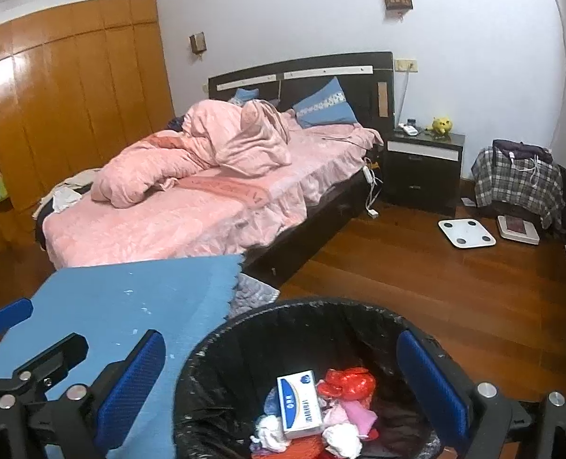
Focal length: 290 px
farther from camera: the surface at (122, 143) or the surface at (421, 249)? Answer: the surface at (122, 143)
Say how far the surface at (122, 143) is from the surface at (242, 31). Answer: roughly 1.89 m
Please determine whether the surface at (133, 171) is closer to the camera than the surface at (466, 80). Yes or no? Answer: yes
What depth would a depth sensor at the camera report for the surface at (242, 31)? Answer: roughly 2.28 m
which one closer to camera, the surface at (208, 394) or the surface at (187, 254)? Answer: the surface at (208, 394)
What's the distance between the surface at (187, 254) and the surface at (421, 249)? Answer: roughly 1.12 m
